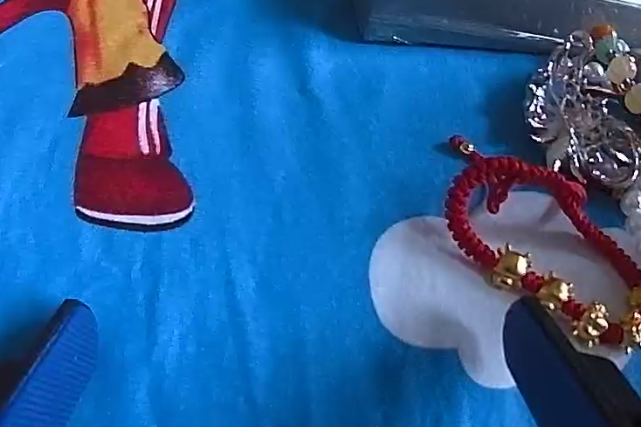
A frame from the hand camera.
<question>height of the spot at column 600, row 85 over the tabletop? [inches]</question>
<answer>around 0.8 in</answer>
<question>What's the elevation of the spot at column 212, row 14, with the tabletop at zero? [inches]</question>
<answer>around 0.0 in</answer>
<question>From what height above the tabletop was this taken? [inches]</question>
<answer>around 4.7 in</answer>
